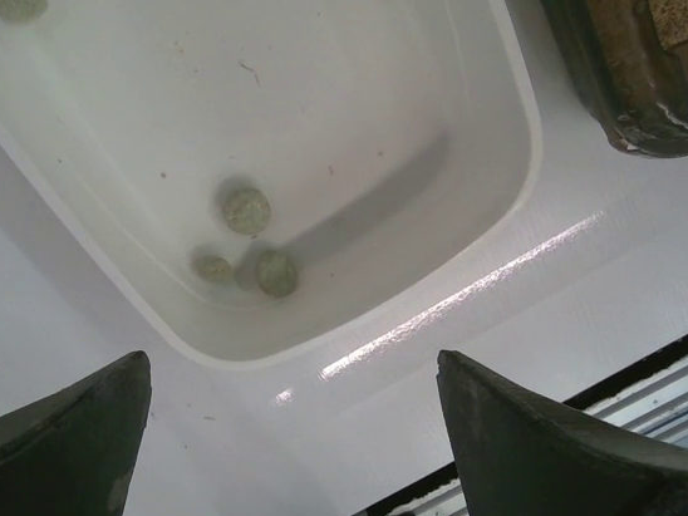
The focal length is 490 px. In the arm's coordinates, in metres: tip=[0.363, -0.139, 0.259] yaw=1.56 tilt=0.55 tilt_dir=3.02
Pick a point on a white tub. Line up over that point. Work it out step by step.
White tub: at (381, 118)
Going straight down, the gripper lands at: (274, 224)
Error right in the image ≈ 0.079 m
Error up in the image ≈ 0.076 m
Image right, in the arm's axes = (cos(yaw), sin(yaw)) = (cos(1.56), sin(1.56)) = (0.011, 1.000)
Image up, in the arm's axes = (-sin(yaw), cos(yaw)) = (-1.000, 0.011)
Move = error right × image right + error up × image up = 0.079 × (0.011, 1.000) + 0.076 × (-1.000, 0.011) = (-0.075, 0.080) m
Target = tip + move = (0.363, -0.139) + (-0.075, 0.080) = (0.288, -0.059) m
Distance to move = √((-0.075)² + 0.080²) = 0.110 m
Lined up already (within 0.02 m)? 0.110 ≥ 0.02, so no
